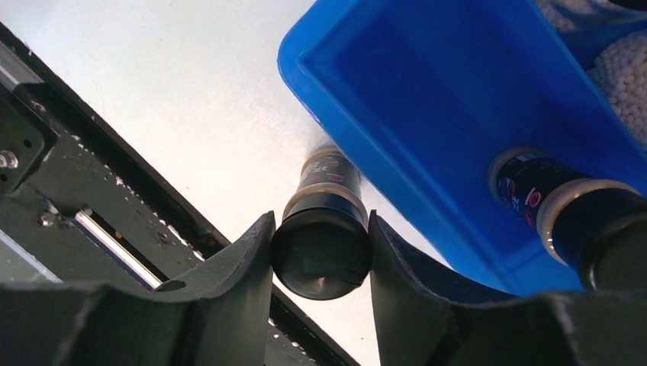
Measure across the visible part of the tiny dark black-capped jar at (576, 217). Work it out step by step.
Physical span: about 3.6 cm
Opposite edges: (547, 249), (611, 180)
Span in pixels = sqrt((611 - 547)^2 + (249 - 180)^2) = 94 px
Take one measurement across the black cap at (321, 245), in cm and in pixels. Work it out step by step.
Physical span: about 3.5 cm
Opposite edges: (321, 207), (321, 299)
Span in pixels = 299 - 207 = 92 px
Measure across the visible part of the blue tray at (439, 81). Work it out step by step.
Physical span: about 9.6 cm
Opposite edges: (389, 199), (561, 40)
Span in pixels = sqrt((561 - 389)^2 + (199 - 40)^2) = 234 px
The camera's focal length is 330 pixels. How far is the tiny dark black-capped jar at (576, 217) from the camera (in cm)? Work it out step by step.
Depth = focal length * physical span / span in pixels = 330 * 3.6 / 94 = 12.6 cm
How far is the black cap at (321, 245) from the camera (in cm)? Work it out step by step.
Depth = focal length * physical span / span in pixels = 330 * 3.5 / 92 = 12.6 cm
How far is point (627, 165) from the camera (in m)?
0.157
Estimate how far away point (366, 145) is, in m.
0.134
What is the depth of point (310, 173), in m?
0.175
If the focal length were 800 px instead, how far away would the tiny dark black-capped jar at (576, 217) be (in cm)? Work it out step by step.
Depth = focal length * physical span / span in pixels = 800 * 3.6 / 94 = 30.6 cm
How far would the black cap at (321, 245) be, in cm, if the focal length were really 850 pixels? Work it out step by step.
Depth = focal length * physical span / span in pixels = 850 * 3.5 / 92 = 32.3 cm
